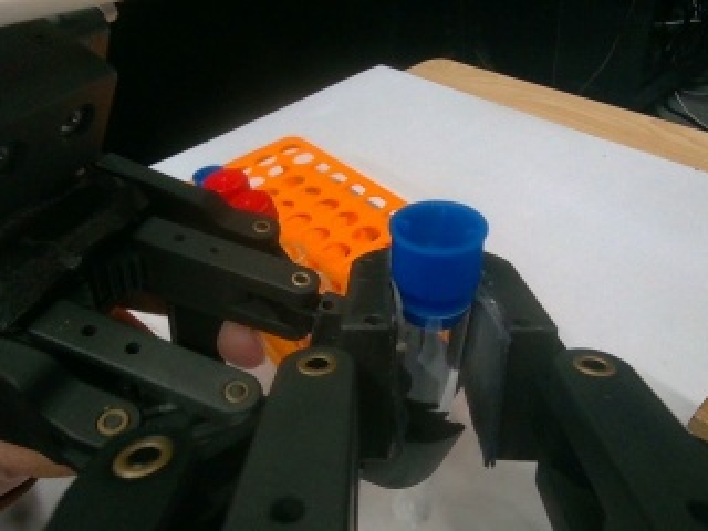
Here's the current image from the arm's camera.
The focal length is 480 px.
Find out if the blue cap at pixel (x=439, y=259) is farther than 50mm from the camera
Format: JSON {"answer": true}
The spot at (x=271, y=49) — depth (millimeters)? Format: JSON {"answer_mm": 1170}
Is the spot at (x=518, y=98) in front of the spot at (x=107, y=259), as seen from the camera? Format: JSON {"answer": false}
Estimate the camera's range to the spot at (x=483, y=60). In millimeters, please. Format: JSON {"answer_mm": 1585}
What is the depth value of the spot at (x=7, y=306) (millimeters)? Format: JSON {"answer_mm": 103}
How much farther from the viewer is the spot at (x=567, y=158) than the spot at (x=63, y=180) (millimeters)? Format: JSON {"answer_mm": 273}
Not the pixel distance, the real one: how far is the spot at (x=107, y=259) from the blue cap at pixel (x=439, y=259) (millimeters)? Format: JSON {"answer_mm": 98}
